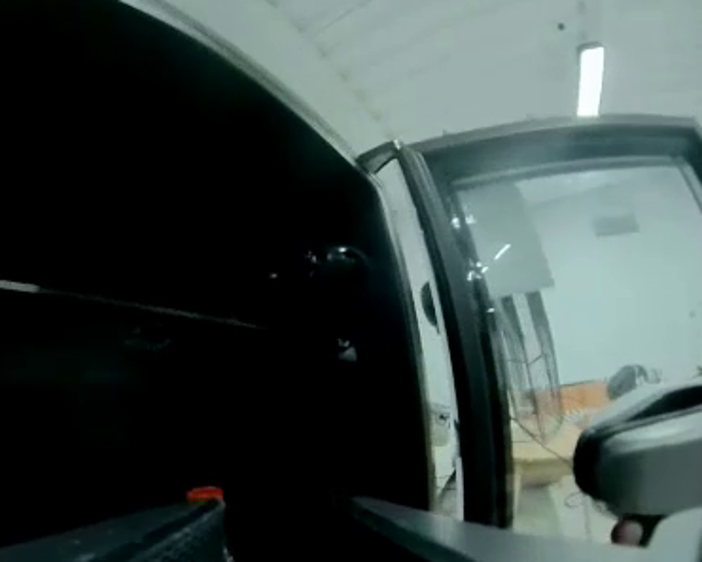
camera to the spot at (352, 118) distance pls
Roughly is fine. 2092 millimeters
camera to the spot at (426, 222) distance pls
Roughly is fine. 272 millimeters
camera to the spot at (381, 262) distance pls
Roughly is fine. 280 millimeters
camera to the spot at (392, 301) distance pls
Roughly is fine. 265 millimeters
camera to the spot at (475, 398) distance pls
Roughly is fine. 219 millimeters
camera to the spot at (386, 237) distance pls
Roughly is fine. 284 millimeters
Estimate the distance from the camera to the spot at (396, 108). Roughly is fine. 2319 millimeters
